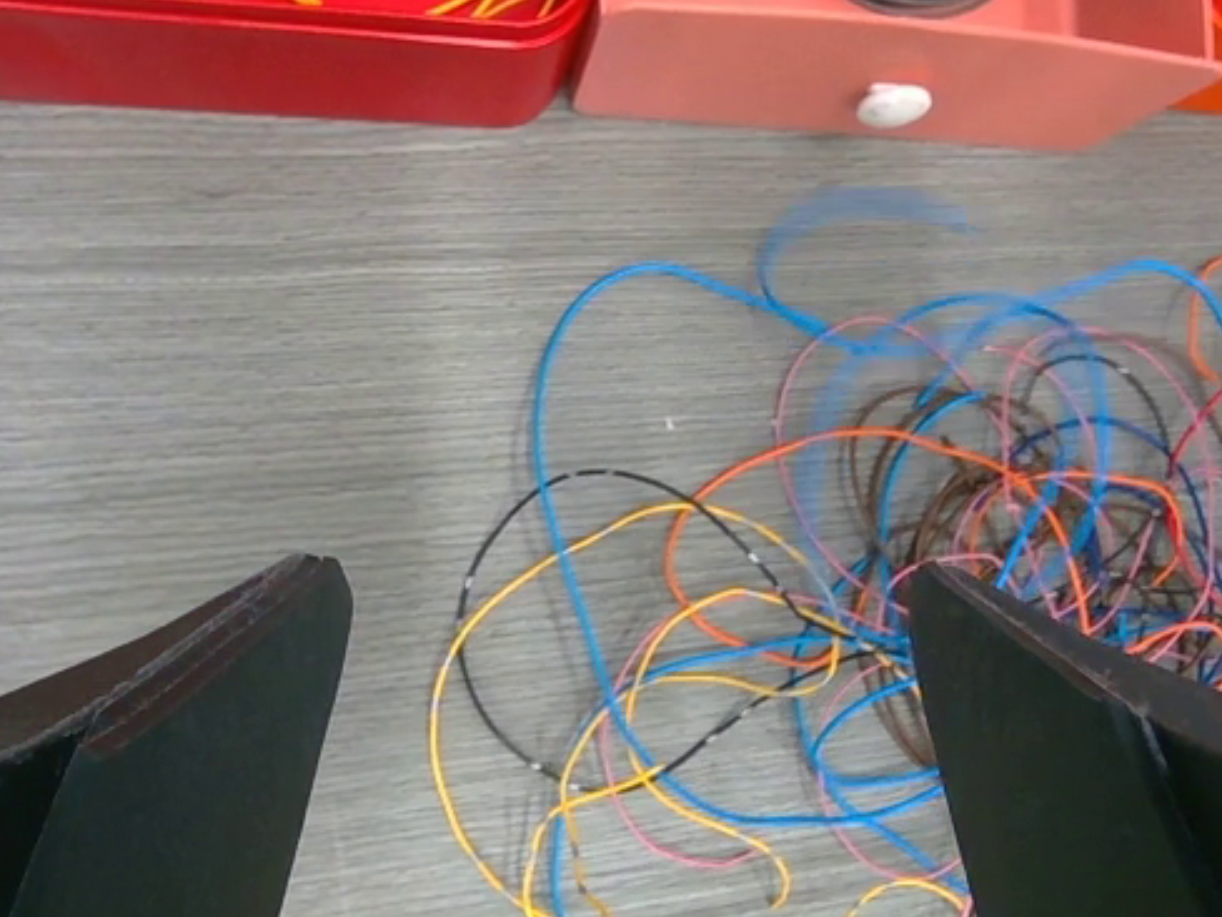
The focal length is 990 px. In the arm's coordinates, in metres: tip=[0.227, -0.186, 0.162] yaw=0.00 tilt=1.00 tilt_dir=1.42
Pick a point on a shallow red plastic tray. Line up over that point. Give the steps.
Shallow red plastic tray: at (63, 13)
Where the gripper would land: (511, 583)
Offset right in the image ~ -0.112 m
Offset up in the image ~ 0.130 m
Image right, in the arm's axes = (cos(yaw), sin(yaw)) = (cos(0.00), sin(0.00)) = (1.000, 0.000)
Image up, in the arm's axes = (-sin(yaw), cos(yaw)) = (0.000, 1.000)
Move = offset right * image right + offset up * image up = -0.112 * (1.000, 0.000) + 0.130 * (0.000, 1.000) = (-0.112, 0.130) m
Target = tip + move = (0.227, -0.186) + (-0.112, 0.130) = (0.115, -0.056) m
Distance to move = sqrt((-0.112)**2 + 0.130**2) = 0.172 m
Lined up before moving (within 0.02 m)? 0.172 >= 0.02, so no
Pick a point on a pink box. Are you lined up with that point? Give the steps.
Pink box: at (714, 28)
Where the gripper would land: (511, 583)
Offset right in the image ~ 0.041 m
Offset up in the image ~ 0.141 m
Image right, in the arm's axes = (cos(yaw), sin(yaw)) = (cos(0.00), sin(0.00)) = (1.000, 0.000)
Image up, in the arm's axes = (-sin(yaw), cos(yaw)) = (0.000, 1.000)
Move = offset right * image right + offset up * image up = 0.041 * (1.000, 0.000) + 0.141 * (0.000, 1.000) = (0.041, 0.141) m
Target = tip + move = (0.227, -0.186) + (0.041, 0.141) = (0.268, -0.045) m
Distance to move = sqrt(0.041**2 + 0.141**2) = 0.147 m
Lined up (within 0.02 m)? 0.147 >= 0.02, so no
